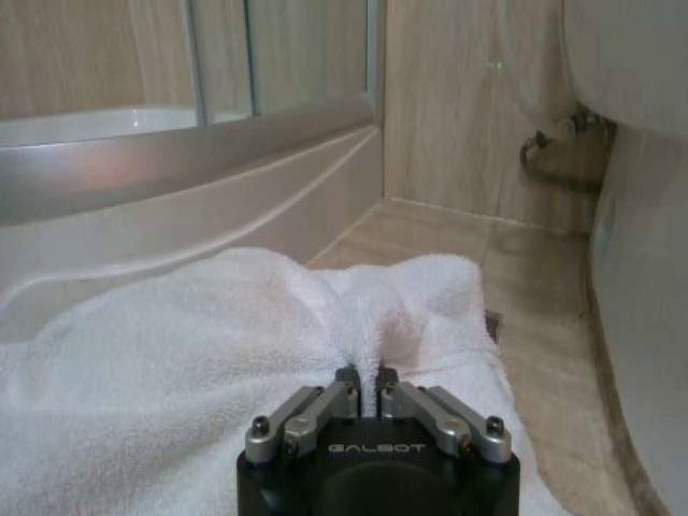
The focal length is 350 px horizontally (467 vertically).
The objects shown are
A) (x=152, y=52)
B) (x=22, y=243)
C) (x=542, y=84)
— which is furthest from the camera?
(x=152, y=52)

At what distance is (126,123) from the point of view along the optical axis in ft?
3.481

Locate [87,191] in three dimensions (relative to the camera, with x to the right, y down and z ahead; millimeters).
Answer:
(-289, -60, 386)

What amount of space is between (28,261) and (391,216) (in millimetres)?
615

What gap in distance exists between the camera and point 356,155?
771 mm

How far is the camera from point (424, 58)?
0.722 meters

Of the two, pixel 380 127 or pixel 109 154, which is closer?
pixel 109 154

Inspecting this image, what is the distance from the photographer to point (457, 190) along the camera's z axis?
30.07 inches

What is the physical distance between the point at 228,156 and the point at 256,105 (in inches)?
3.02

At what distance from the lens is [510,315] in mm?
507

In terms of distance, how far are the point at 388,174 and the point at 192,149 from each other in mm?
480

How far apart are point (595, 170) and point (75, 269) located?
81.5cm

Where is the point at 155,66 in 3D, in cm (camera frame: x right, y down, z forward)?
(-58.5, -45.2, 105.8)

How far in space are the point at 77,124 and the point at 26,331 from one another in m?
0.845

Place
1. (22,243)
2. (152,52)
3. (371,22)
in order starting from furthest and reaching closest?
(152,52) > (371,22) > (22,243)

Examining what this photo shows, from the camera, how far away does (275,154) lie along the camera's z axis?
55.0 centimetres

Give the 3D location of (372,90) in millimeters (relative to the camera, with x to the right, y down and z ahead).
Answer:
(56, -291, 781)

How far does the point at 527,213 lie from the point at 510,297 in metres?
0.241

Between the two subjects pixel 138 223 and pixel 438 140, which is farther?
pixel 438 140

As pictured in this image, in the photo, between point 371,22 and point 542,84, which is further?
point 371,22

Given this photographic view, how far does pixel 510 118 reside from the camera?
682 millimetres

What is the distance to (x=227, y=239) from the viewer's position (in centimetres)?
48.6

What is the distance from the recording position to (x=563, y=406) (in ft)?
1.289
